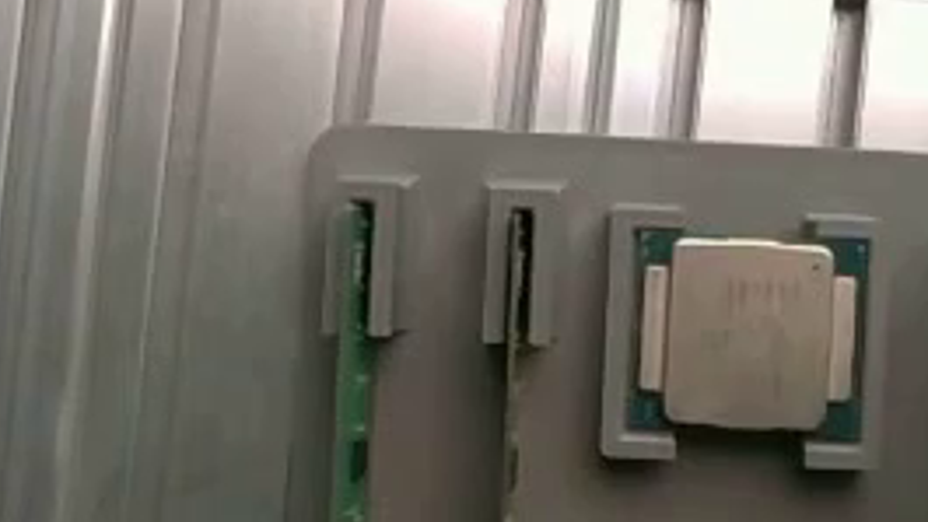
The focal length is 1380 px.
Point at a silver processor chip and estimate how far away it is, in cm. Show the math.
Location: (751, 303)
Endpoints: (745, 429), (752, 244)
Size in the image = √((752 − 745)² + (429 − 244)²) = 185 px
True size ≈ 4.3 cm
Distance = focal length × true size / size in the image = 1380 × 4.3 / 185 = 32.1 cm
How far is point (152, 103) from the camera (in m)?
0.339
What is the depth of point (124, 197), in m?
0.338
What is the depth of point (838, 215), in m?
0.332
